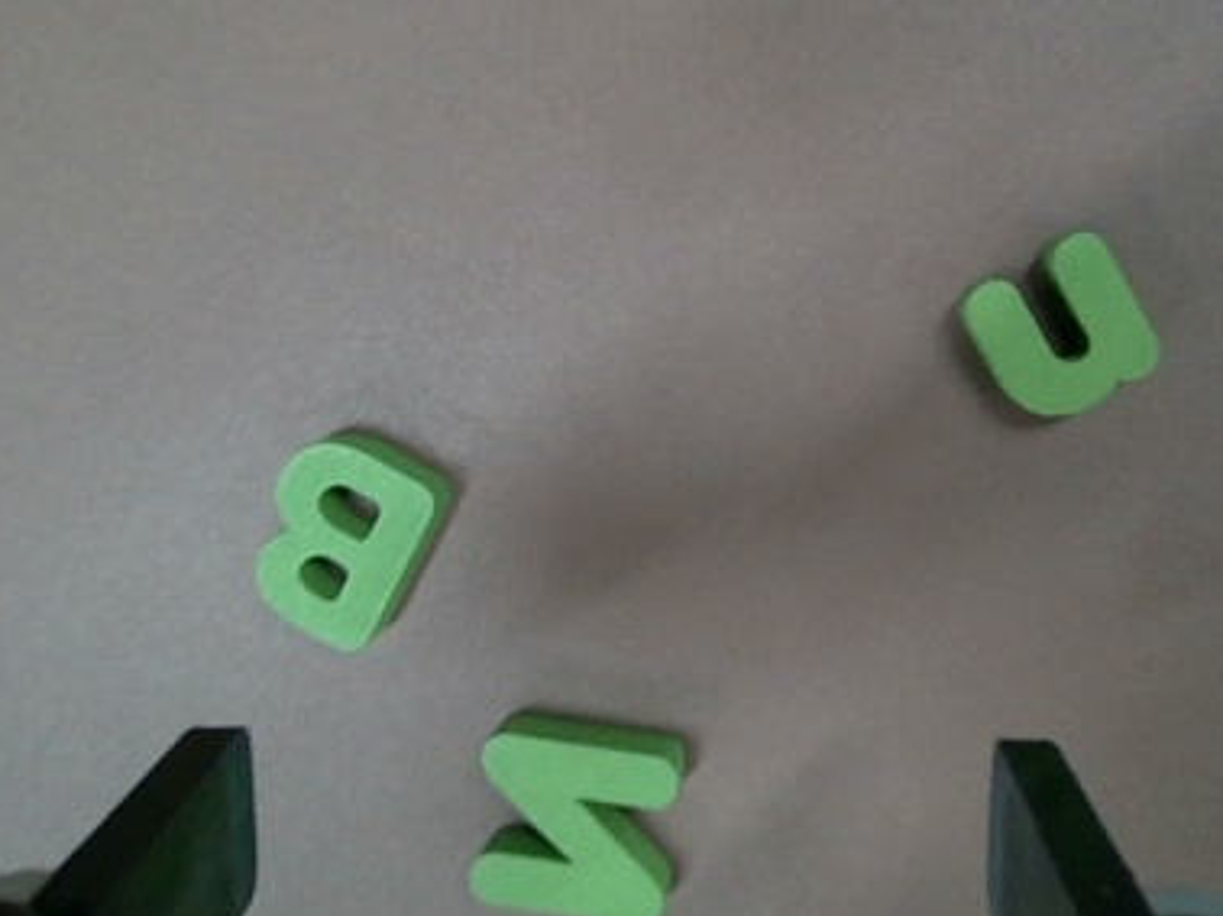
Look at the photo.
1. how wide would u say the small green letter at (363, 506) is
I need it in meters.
roughly 0.024 meters
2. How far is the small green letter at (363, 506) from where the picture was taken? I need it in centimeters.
roughly 20.5 centimeters
